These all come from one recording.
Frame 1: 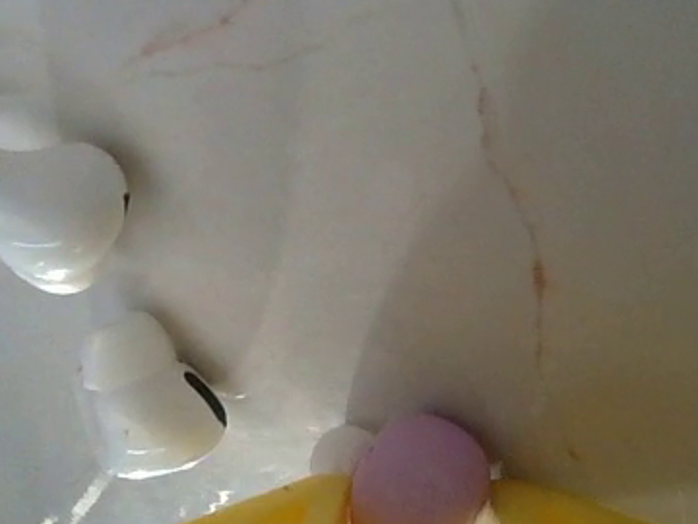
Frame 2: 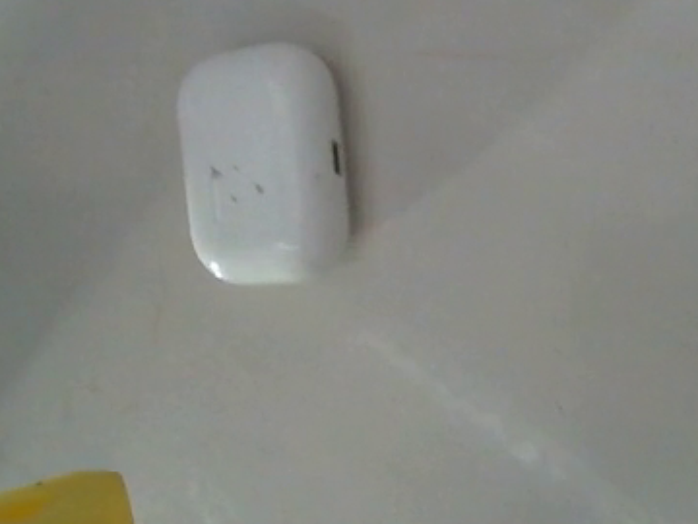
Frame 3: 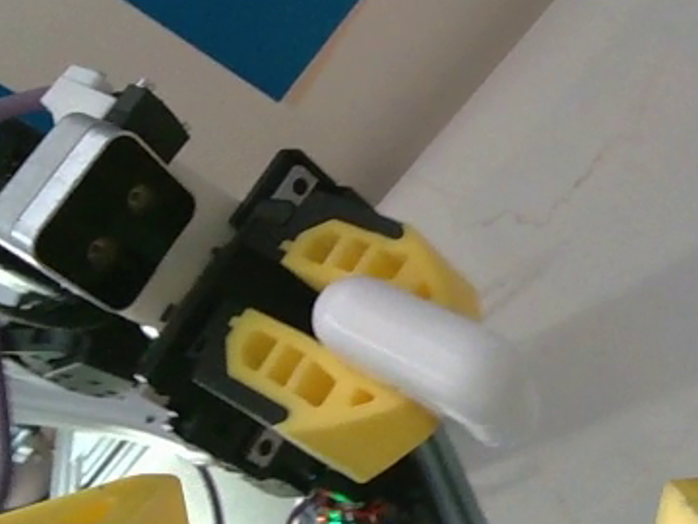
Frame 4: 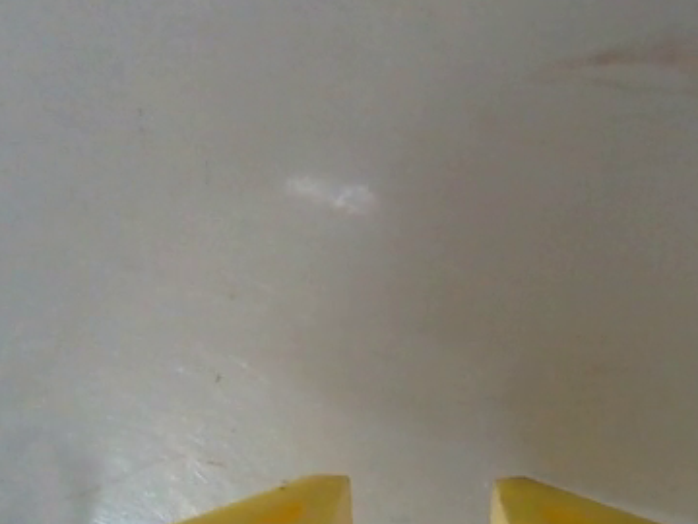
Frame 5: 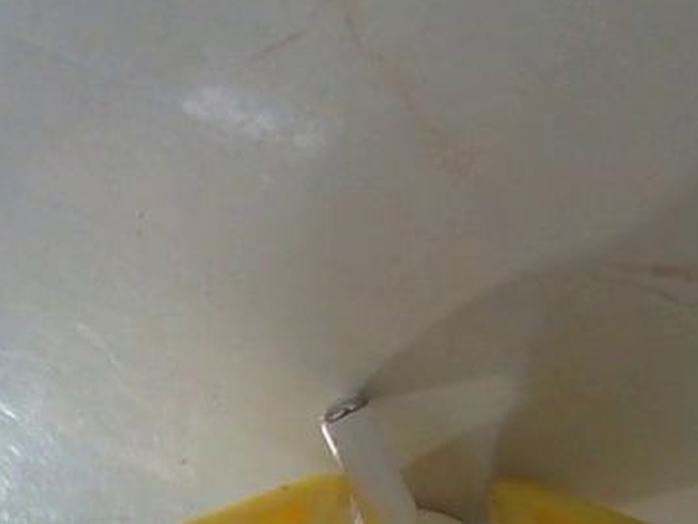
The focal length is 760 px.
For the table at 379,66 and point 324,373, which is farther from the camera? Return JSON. {"answer": "point 324,373"}
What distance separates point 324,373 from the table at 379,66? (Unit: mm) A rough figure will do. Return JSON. {"answer_mm": 38}
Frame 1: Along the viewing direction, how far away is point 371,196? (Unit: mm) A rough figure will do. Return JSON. {"answer_mm": 71}
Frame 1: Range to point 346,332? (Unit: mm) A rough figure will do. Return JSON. {"answer_mm": 86}
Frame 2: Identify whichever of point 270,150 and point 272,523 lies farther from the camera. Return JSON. {"answer": "point 272,523"}
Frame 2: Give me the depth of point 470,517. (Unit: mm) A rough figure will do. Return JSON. {"answer_mm": 191}
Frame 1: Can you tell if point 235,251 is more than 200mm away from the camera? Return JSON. {"answer": false}
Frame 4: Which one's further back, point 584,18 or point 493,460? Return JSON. {"answer": "point 493,460"}
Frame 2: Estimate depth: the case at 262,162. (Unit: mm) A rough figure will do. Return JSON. {"answer_mm": 192}
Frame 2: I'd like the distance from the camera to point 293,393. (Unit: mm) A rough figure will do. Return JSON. {"answer_mm": 216}
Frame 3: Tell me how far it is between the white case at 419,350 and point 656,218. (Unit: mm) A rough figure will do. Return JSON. {"answer_mm": 370}
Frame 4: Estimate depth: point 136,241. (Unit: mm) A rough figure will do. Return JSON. {"answer_mm": 104}
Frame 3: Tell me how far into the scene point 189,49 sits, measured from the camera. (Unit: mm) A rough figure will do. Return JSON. {"answer_mm": 691}
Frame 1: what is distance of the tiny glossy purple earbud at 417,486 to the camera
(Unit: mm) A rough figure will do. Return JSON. {"answer_mm": 79}
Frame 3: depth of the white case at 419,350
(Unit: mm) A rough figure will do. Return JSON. {"answer_mm": 174}
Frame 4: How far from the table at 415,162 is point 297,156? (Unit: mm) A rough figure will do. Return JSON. {"answer_mm": 14}
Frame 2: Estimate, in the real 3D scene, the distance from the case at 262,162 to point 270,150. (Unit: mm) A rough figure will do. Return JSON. {"answer_mm": 4}
